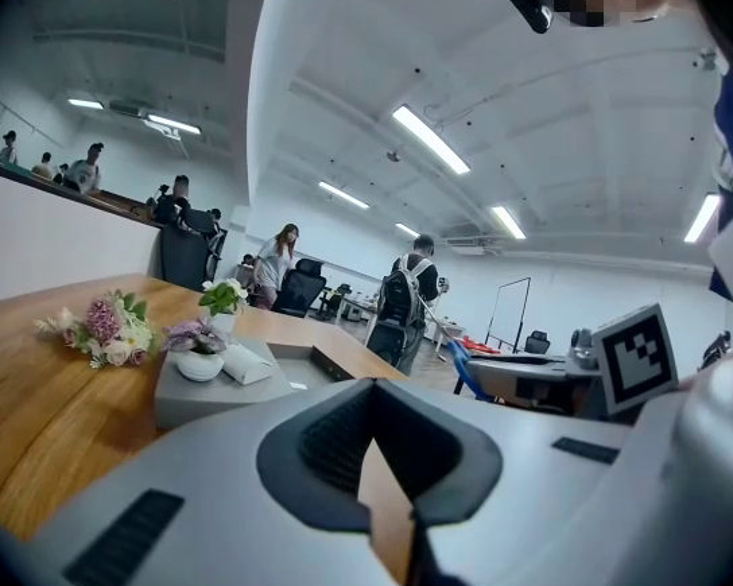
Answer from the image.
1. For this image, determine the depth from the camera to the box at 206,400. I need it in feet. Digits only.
0.6
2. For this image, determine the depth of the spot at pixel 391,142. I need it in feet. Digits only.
9.2
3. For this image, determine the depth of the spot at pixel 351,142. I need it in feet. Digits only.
10.3
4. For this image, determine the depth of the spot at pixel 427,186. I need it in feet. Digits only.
12.8
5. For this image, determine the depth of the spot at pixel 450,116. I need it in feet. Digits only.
6.8
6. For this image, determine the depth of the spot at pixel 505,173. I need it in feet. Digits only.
9.2
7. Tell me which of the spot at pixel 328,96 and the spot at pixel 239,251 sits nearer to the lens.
spot at pixel 328,96
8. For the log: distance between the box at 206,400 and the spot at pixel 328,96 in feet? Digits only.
11.4
